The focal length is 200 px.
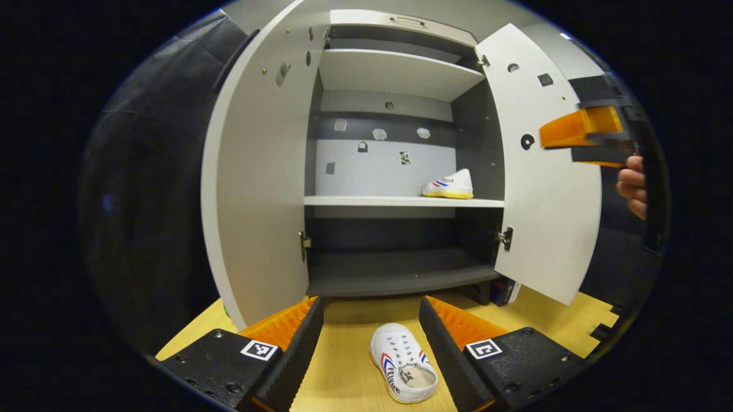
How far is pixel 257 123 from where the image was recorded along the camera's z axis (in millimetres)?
152

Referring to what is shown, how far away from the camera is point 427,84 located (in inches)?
22.19

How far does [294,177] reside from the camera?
304 mm

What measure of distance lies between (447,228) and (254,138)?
2.291 ft

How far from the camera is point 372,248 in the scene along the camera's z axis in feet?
2.117

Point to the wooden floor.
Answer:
(345,385)

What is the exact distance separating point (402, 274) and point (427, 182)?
0.421 m

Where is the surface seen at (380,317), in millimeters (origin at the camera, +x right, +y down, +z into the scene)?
(35, 316, 425)

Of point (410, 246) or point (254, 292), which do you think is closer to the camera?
point (254, 292)

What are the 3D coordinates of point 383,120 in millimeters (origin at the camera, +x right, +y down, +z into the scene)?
(60, -357, 666)

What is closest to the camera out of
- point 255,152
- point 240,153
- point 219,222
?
point 219,222

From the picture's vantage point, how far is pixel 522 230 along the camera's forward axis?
0.345m

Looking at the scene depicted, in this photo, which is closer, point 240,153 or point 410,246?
point 240,153

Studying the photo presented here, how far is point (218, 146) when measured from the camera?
3.87 inches

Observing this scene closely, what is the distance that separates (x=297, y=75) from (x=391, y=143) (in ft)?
1.607

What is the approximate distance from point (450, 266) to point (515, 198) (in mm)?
261

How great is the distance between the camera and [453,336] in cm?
8.3

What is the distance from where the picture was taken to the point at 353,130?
658mm

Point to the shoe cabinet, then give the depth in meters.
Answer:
[401, 201], 0.382 meters
